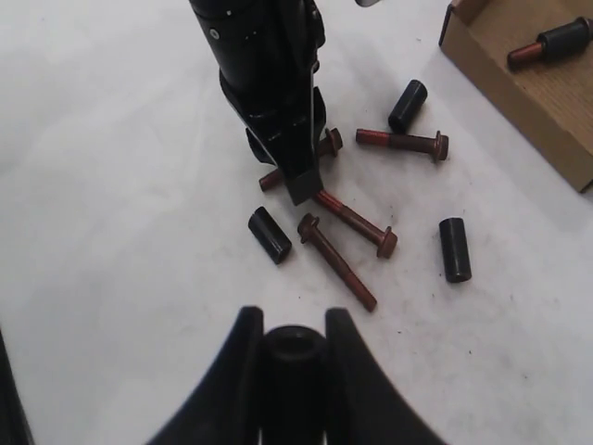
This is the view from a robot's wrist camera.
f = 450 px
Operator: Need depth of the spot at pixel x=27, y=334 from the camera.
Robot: 31.8 cm
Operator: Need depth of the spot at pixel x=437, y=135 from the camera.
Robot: 30.5 cm
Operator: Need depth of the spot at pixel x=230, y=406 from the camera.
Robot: 8.0 cm
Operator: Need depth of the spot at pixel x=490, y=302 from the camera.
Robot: 28.1 cm
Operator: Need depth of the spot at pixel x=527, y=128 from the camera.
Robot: 30.5 cm
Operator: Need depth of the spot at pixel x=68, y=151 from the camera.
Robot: 35.8 cm
